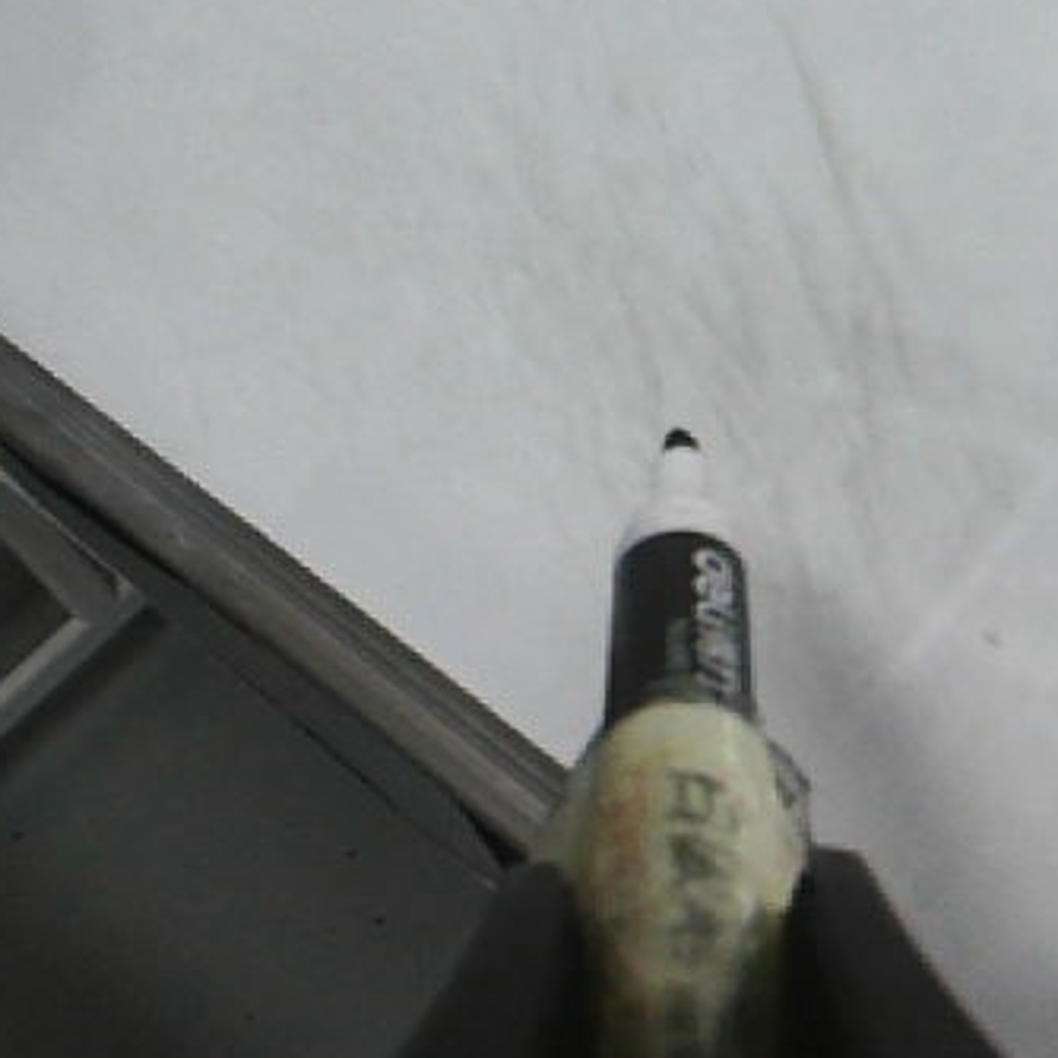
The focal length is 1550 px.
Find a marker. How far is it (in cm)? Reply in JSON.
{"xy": [676, 841], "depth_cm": 11.4}
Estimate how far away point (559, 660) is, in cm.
28.1
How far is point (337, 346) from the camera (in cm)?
29.8
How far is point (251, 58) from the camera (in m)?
0.293
